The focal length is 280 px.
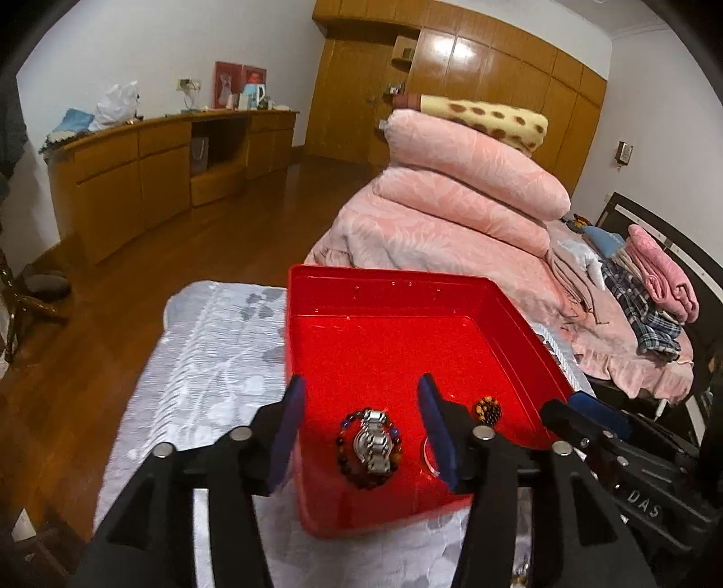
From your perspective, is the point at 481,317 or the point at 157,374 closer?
the point at 157,374

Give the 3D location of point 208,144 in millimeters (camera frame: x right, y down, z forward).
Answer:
(-1043, -1109, 1437)

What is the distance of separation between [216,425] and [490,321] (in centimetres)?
32.5

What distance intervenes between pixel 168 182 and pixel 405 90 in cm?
255.8

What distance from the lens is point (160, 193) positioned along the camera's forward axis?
1.108 meters

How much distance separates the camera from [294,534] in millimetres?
137

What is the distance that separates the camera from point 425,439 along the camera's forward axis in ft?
0.714

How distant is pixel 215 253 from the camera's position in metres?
1.173

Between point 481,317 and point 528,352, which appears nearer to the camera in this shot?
point 528,352

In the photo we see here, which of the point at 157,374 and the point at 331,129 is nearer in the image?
the point at 157,374

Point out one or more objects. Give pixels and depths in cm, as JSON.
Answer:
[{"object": "dresser", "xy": [149, 158], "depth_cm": 92.5}, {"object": "watch", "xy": [373, 441], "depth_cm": 18.6}, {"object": "tray", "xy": [407, 289], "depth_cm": 31.0}]

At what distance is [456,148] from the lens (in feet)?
2.216

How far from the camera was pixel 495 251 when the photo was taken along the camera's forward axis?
29.88 inches

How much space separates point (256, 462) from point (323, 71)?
4.134 metres

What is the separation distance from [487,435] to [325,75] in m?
4.103

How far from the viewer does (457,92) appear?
2178 mm

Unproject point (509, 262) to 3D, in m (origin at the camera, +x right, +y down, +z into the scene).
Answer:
(0.435, -0.136, 0.731)

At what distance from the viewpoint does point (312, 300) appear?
29.1 cm
